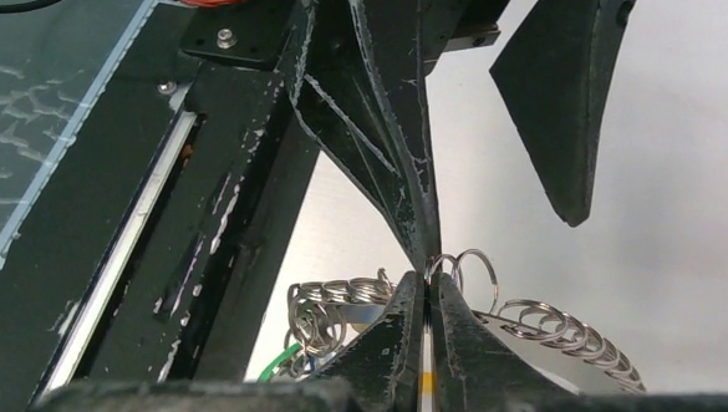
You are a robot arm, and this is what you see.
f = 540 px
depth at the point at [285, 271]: 321mm
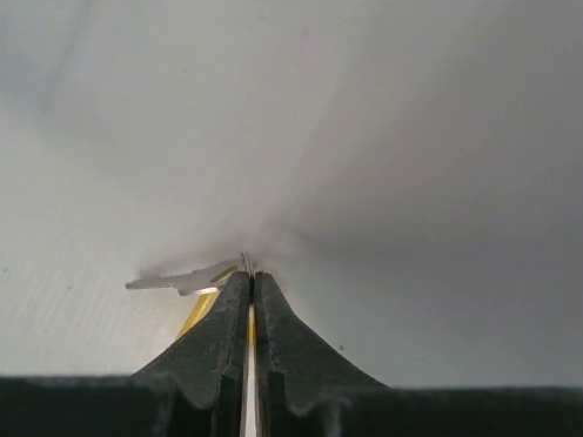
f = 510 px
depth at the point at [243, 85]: 173mm
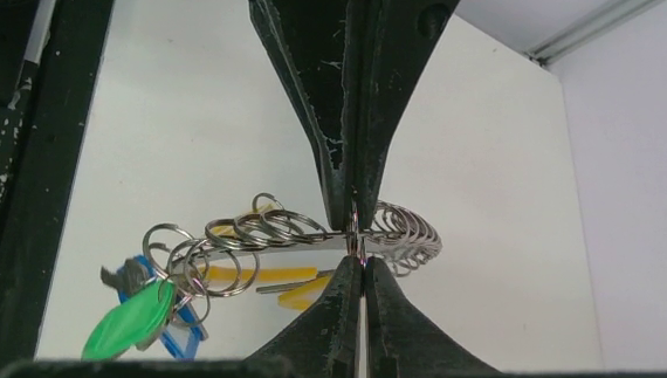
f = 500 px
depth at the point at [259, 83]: 510mm
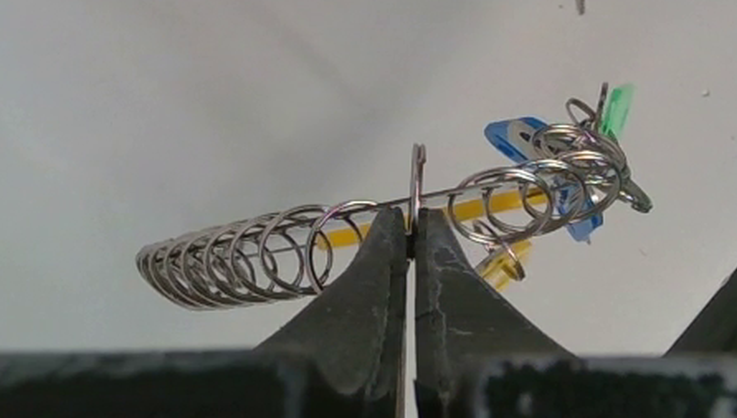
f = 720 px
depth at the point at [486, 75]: 386mm
